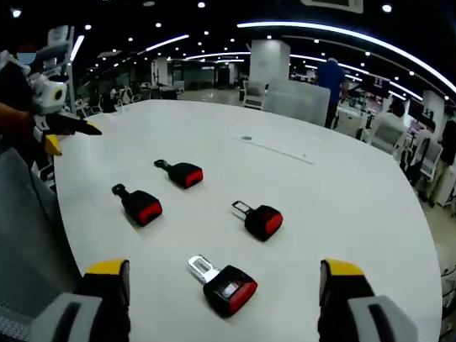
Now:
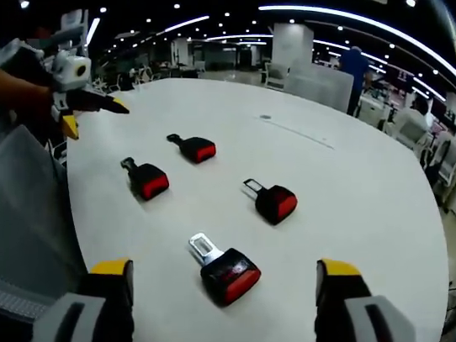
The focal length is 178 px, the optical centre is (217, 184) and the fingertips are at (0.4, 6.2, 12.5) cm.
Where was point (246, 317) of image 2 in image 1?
[247, 325]
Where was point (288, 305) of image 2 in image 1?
[285, 311]
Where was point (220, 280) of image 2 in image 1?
[222, 294]
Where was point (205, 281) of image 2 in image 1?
[208, 296]
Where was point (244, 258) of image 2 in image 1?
[241, 273]
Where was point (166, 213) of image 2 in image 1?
[161, 237]
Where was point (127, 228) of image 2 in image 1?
[126, 253]
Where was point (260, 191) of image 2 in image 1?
[248, 211]
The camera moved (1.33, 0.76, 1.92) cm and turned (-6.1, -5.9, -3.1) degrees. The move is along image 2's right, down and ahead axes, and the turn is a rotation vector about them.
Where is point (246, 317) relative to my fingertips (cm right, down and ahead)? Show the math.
Match in image 1: (247, 325)
Lens distortion: too large to triangulate
Depth ≈ 13.9 cm
Right of the camera ≈ 2.9 cm
Down from the camera ≈ 13.2 cm
Offset = (right, down, depth) - fingertips = (2.9, 13.2, 13.9) - (0.4, 6.2, 12.5) = (2.5, 7.0, 1.4) cm
Is that point where the fingertips would close? no
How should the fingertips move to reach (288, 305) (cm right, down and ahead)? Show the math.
Match in image 1: (285, 311)
Lens distortion: too large to triangulate
Depth ≈ 14.5 cm
Right of the camera ≈ 7.5 cm
Down from the camera ≈ 12.8 cm
Offset = (right, down, depth) - fingertips = (7.5, 12.8, 14.5) - (0.4, 6.2, 12.5) = (7.1, 6.6, 2.0) cm
Is that point where the fingertips would close? no
